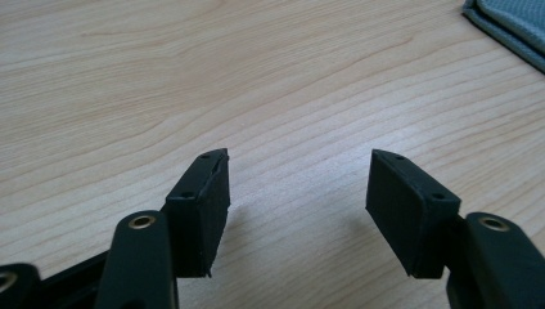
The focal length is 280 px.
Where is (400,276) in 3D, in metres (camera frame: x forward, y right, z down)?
(0.101, 0.046, 0.044)

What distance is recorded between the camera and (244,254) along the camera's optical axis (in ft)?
0.35

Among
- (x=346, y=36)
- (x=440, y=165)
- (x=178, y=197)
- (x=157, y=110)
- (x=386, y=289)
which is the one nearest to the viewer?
(x=178, y=197)

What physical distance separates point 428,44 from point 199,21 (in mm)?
148

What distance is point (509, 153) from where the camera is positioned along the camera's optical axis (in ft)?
0.42

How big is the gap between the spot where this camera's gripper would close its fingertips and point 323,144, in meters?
0.03

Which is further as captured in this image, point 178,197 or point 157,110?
point 157,110

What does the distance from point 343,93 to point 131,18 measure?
0.508 feet

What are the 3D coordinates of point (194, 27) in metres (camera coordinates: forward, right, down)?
(0.185, -0.052, -0.084)

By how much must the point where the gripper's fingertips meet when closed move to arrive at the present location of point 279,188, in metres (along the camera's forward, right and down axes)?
(0.007, -0.007, 0.007)

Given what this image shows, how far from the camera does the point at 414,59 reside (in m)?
0.16

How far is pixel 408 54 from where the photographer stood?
16.5 centimetres

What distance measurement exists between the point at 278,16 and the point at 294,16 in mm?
11

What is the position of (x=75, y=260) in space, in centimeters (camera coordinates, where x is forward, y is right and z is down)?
(10.6, -7.6, 4.0)

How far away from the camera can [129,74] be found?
0.531ft

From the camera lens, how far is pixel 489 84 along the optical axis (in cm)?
15.1

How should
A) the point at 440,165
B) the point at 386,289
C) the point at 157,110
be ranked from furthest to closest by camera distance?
1. the point at 157,110
2. the point at 440,165
3. the point at 386,289

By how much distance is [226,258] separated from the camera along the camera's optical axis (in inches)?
4.16

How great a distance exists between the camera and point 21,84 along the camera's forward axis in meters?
0.16

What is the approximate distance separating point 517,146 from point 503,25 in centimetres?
8.9

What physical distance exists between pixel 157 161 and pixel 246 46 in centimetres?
9.0

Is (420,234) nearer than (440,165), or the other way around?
(420,234)

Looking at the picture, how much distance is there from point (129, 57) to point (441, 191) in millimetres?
178

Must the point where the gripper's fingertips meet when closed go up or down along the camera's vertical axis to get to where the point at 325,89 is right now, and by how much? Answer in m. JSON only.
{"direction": "up", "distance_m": 0.043}

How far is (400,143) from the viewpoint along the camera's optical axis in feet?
0.43

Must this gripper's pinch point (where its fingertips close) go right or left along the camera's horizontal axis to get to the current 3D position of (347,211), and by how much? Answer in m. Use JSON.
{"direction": "right", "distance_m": 0.021}
